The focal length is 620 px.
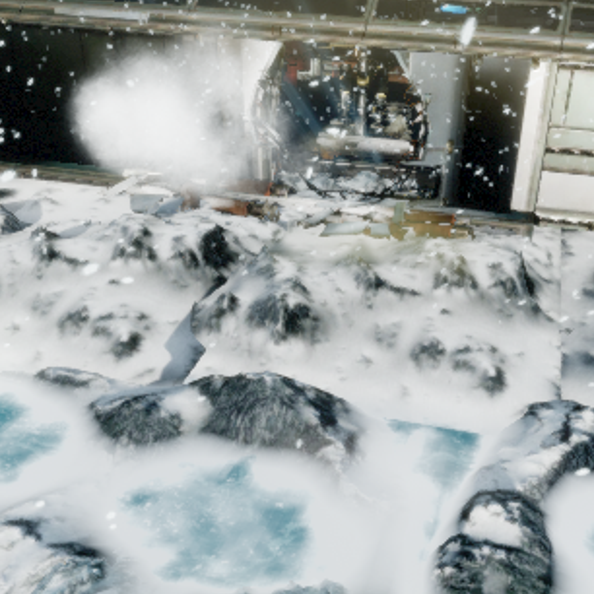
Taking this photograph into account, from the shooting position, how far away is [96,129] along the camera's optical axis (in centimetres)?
1413

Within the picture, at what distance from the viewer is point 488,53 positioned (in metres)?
11.1

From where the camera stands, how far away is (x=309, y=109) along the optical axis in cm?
2221

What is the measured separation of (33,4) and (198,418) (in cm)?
1075

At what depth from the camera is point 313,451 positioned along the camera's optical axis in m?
6.83

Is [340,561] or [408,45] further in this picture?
[408,45]

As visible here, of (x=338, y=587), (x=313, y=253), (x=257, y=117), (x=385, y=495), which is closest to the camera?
(x=338, y=587)

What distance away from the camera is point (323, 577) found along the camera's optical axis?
18.2 feet

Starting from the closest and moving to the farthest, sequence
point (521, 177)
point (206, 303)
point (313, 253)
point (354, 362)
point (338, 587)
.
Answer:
point (338, 587)
point (354, 362)
point (206, 303)
point (313, 253)
point (521, 177)

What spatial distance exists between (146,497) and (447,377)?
386 centimetres

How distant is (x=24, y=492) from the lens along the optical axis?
22.0 feet

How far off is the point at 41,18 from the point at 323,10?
25.2 ft

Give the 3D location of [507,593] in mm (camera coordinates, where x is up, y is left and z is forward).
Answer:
(-2475, -1753, 4815)

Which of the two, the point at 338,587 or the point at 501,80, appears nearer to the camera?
the point at 338,587

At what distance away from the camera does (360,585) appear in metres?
5.29

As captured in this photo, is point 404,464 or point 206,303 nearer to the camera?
point 404,464

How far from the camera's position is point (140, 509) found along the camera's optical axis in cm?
655

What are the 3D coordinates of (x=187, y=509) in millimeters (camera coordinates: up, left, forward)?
(-2227, 1106, 6582)

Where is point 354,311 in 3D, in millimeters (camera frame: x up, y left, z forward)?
(-224, -853, 8877)

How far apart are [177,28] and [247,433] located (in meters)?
9.13

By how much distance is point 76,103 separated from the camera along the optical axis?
14.1m

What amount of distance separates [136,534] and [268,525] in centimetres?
125

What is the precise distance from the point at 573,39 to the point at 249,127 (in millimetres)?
6159
